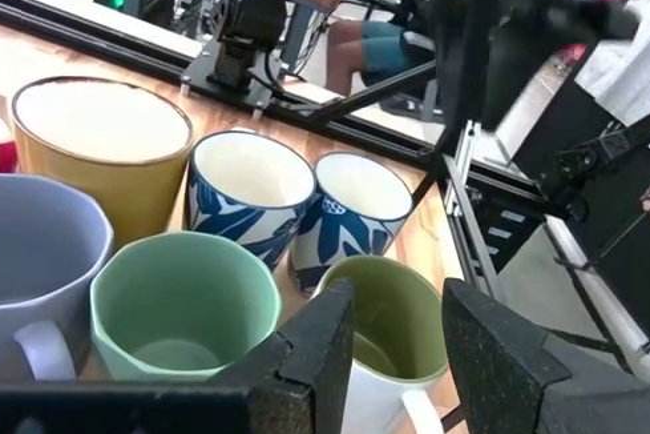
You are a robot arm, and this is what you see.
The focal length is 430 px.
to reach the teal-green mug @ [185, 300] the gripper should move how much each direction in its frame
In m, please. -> left by 0.123; down by 0.082; forward by 0.140
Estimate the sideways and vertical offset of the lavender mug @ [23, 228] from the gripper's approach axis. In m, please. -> left by 0.201; down by 0.028
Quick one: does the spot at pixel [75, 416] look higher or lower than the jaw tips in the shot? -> lower
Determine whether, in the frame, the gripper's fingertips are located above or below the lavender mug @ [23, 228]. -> below
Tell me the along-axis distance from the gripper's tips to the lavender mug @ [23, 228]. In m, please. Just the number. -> 0.125
